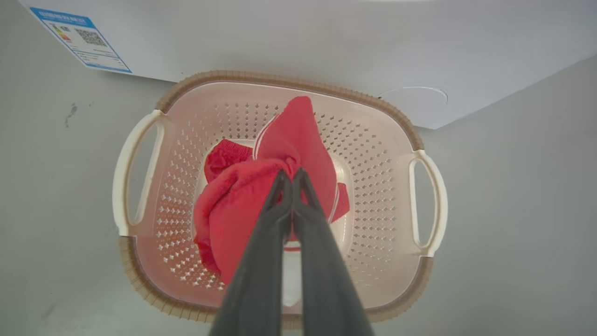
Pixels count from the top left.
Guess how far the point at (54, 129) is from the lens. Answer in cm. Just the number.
35.9

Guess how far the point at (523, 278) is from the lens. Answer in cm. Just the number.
42.4

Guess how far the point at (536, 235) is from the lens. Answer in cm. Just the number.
45.2

